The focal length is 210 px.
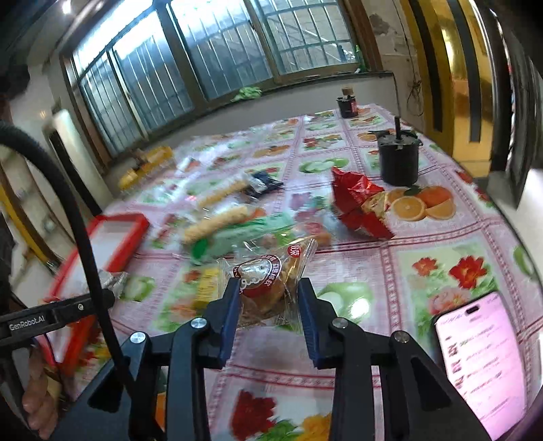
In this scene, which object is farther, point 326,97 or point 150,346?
point 326,97

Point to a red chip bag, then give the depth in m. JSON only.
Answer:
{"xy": [360, 207], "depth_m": 0.163}

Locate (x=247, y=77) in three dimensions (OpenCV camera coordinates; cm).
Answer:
(-16.0, -112.5, 124.5)

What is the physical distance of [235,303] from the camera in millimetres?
93

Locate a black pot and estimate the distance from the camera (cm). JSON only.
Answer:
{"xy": [399, 163], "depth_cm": 20.8}

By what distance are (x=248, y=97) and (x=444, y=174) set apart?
4.176 ft

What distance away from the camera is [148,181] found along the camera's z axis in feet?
1.613

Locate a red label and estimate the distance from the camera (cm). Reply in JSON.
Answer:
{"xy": [263, 278], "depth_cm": 11.6}

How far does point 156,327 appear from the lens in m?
0.179

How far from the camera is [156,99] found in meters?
1.394

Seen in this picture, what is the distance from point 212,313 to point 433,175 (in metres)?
0.297

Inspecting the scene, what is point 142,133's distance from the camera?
1.463m

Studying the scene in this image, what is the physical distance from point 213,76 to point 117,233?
150.3 centimetres

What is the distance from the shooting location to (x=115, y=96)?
52.43 inches

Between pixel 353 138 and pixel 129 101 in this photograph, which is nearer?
pixel 353 138

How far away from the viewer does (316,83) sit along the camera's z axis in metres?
1.052

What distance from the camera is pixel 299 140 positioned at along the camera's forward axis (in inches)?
17.83

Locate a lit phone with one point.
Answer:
(489, 360)

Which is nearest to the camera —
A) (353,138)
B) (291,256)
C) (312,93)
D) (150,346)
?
(150,346)

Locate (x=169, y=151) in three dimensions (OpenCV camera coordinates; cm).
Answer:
(-27.4, -21.6, 50.3)

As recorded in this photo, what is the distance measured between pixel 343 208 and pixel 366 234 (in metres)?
0.035
